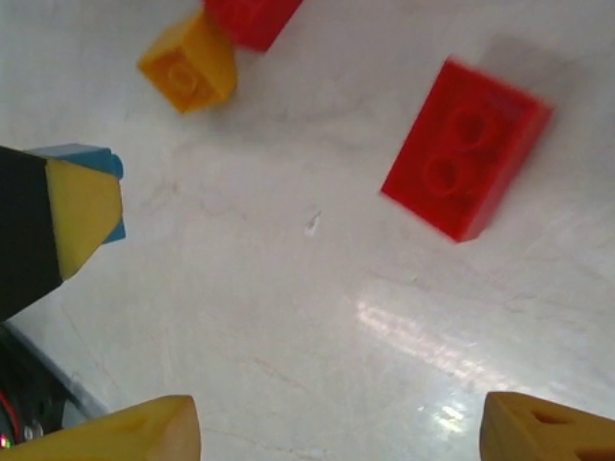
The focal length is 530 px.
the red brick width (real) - 4 cm
